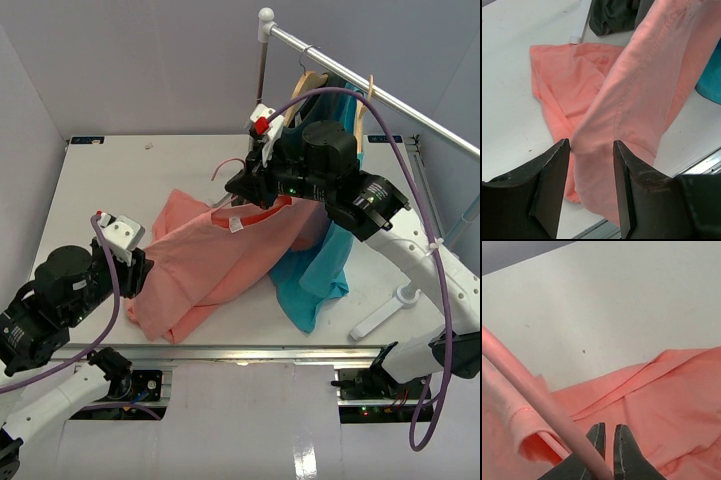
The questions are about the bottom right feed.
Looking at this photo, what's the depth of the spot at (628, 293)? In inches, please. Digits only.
26.7

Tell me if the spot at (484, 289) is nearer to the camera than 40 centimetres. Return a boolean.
false

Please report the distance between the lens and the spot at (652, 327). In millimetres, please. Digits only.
633

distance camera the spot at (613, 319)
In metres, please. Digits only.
0.651

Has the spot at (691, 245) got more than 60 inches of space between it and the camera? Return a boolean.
false

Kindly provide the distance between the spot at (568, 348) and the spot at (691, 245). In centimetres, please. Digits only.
32.3

